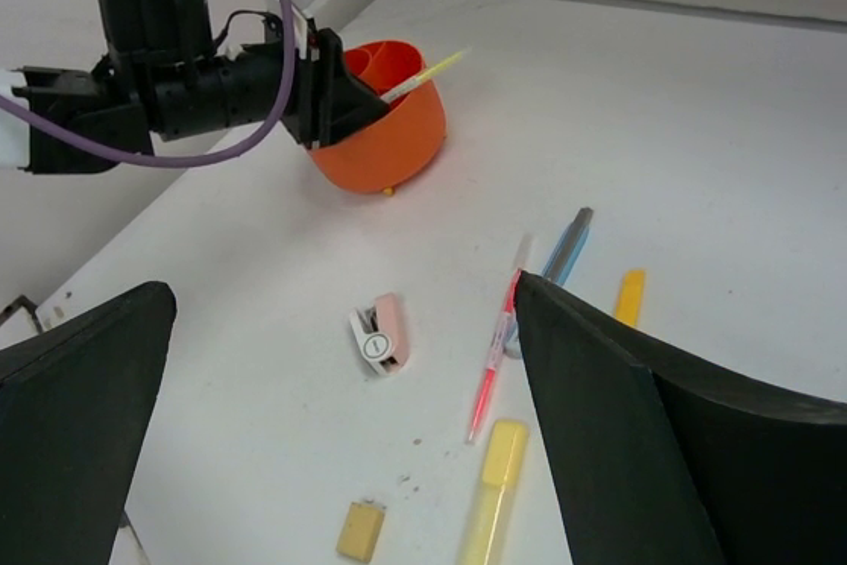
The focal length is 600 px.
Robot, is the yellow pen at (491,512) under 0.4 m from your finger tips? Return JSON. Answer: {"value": true}
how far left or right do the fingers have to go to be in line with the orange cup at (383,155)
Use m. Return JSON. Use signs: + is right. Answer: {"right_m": 0.025}
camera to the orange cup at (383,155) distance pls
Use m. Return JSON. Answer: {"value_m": 0.570}
